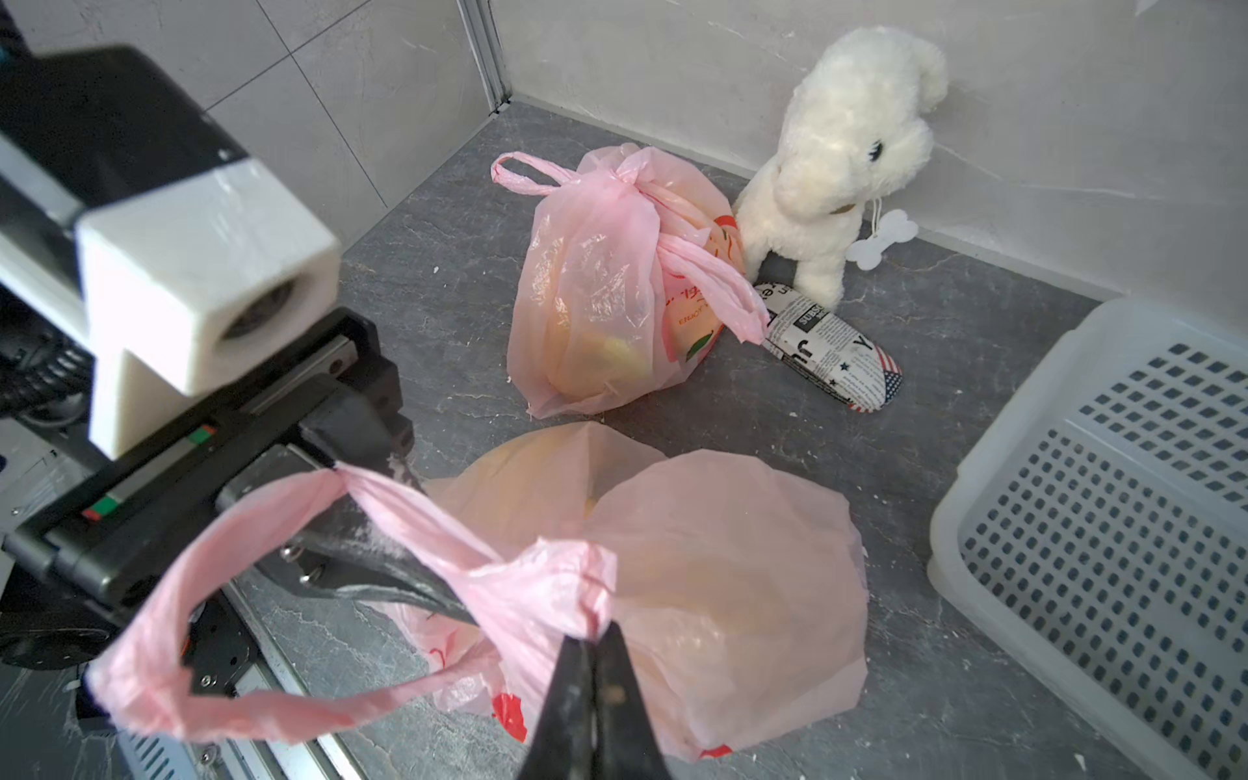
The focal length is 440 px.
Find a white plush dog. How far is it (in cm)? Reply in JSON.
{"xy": [844, 155], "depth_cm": 31.3}
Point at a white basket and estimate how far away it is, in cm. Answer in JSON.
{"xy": [1113, 506], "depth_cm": 34.5}
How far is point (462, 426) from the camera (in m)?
0.466
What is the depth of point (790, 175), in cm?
33.7
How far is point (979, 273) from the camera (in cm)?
45.8
